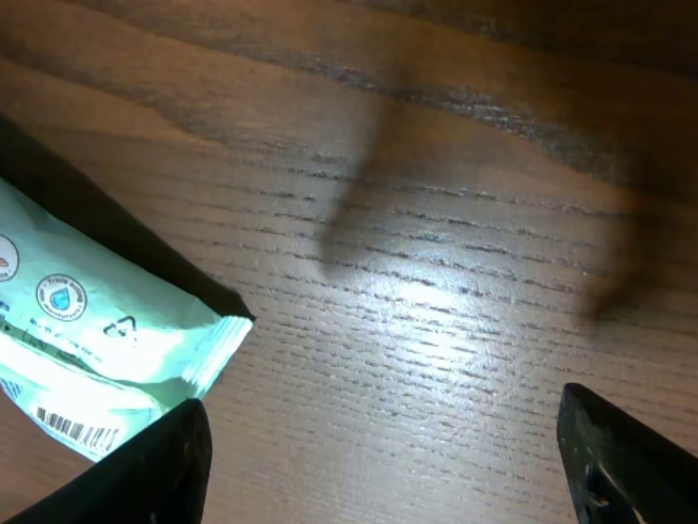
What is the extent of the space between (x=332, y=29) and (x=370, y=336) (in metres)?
0.074

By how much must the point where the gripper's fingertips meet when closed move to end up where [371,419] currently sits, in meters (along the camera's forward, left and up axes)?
(0.044, -0.002, -0.012)

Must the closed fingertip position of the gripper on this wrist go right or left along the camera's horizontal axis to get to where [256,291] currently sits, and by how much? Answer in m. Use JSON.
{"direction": "left", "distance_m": 0.030}

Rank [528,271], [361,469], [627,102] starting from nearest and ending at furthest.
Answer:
[627,102], [528,271], [361,469]

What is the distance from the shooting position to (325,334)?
12.9 cm

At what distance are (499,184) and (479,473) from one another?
0.087m

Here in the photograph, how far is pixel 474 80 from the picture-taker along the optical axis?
0.089m

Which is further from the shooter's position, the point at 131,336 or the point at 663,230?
the point at 131,336

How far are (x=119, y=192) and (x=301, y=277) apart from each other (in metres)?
0.055

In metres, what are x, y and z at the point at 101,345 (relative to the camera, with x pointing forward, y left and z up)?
(0.126, 0.065, -0.022)

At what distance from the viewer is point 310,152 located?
10.6 cm

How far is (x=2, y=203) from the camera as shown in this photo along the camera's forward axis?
12.6cm

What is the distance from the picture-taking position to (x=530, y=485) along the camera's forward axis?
5.13 inches

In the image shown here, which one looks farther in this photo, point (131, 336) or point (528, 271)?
point (131, 336)

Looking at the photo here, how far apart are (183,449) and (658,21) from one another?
0.110 metres

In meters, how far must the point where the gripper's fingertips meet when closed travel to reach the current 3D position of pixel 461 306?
0.037

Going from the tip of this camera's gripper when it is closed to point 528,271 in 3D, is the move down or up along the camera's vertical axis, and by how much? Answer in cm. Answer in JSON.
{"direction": "up", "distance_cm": 3.2}

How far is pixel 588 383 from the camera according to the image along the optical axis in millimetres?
110

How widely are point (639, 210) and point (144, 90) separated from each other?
0.112m

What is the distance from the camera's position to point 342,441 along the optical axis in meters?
0.147

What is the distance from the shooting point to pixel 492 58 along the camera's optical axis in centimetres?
8.6

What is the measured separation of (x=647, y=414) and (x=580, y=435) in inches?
1.54

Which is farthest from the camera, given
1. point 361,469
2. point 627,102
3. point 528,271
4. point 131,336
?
point 361,469

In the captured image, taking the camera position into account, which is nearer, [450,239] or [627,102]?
[627,102]

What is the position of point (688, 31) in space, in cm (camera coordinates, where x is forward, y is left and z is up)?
(7.4, -5.6, 3.8)

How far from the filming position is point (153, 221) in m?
0.131

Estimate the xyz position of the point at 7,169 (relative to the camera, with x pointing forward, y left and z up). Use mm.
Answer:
(140, 98, 27)
